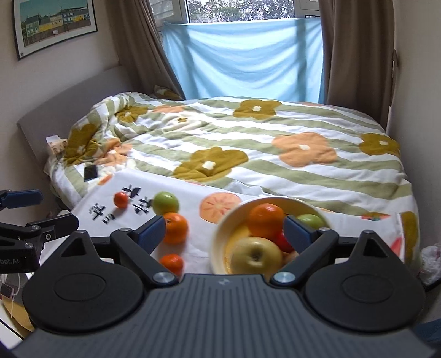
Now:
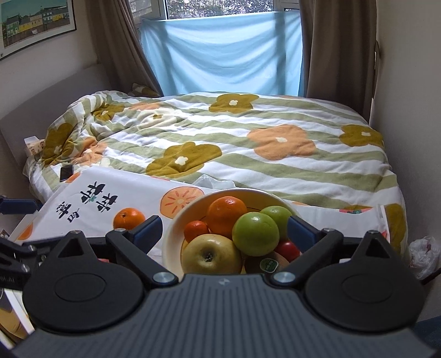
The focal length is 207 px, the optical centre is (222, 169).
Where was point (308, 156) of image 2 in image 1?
[329, 163]
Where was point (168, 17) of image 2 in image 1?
[190, 21]
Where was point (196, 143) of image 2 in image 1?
[223, 148]
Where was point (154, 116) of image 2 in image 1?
[179, 120]
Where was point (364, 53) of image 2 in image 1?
[382, 61]
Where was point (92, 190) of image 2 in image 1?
[128, 193]
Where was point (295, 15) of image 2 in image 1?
[316, 22]
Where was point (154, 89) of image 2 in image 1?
[176, 92]
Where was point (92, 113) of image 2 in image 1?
[116, 115]
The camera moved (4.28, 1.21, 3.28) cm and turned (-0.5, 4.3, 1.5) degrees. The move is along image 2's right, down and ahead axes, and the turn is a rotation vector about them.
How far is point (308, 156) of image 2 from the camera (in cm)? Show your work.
In image 1: (329, 163)
Lens distortion: too large to triangulate
Depth by eye ≈ 74.0 cm
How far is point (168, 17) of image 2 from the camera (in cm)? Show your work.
In image 1: (190, 21)
Lens distortion: too large to triangulate
Depth by eye ≈ 130.7 cm
